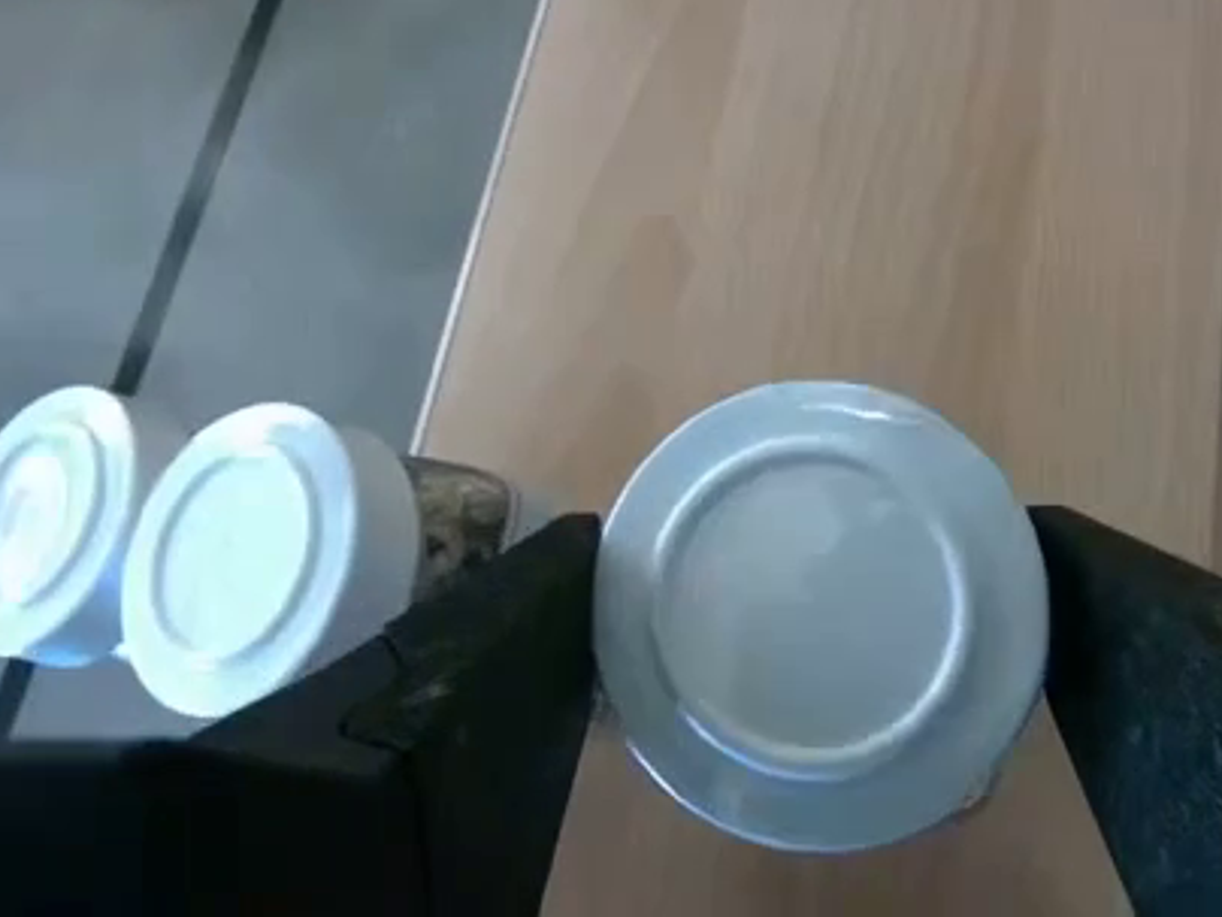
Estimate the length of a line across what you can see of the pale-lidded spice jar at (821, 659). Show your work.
Physical size ~ 4.4 cm
Opposite edges: (821, 382), (821, 851)
Apparent size = 851 - 382 = 469 px
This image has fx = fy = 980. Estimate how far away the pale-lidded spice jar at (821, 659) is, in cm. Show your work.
Distance from the camera = focal length * physical size / apparent size = 980 * 4.4 / 469 = 9.2 cm
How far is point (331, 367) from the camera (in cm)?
151.0
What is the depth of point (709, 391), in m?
0.242
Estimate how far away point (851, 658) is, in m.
0.091
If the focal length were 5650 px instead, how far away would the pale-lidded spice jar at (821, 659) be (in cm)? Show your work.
Distance from the camera = focal length * physical size / apparent size = 5650 * 4.4 / 469 = 53.0 cm
